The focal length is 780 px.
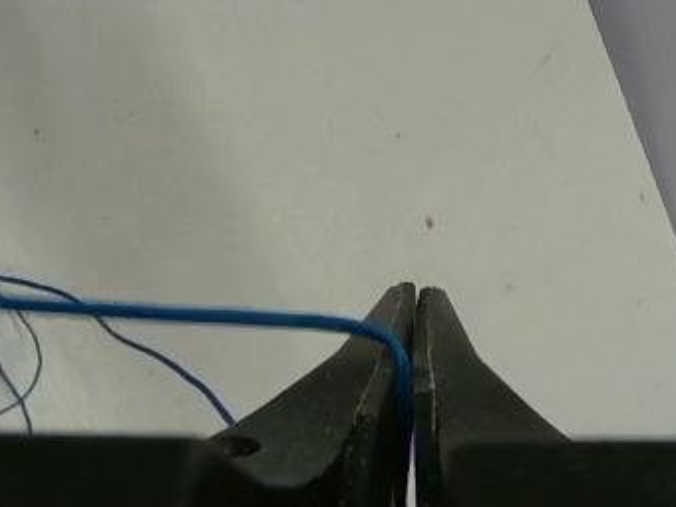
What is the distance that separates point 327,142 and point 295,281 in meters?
0.08

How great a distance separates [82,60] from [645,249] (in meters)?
0.41

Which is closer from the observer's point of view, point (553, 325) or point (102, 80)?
point (102, 80)

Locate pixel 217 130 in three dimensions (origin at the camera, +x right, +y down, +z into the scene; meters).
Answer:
(-0.060, -0.063, 0.406)

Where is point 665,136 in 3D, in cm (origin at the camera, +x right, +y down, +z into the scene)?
(24.7, -8.9, 56.0)

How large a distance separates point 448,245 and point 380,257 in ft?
0.17

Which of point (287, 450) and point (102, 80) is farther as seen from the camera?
point (102, 80)

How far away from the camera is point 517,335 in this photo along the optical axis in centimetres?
49.7

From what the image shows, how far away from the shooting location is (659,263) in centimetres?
57.4

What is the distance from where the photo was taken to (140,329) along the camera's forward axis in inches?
14.94

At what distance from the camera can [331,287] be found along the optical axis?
43.1 cm

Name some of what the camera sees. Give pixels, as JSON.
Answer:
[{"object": "cable", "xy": [152, 311]}]

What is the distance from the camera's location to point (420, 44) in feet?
1.56

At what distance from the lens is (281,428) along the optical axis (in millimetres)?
83

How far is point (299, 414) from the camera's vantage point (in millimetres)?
87

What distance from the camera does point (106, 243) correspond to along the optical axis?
374 millimetres

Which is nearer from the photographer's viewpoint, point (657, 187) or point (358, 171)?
point (358, 171)

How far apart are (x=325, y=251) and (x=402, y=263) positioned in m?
0.05
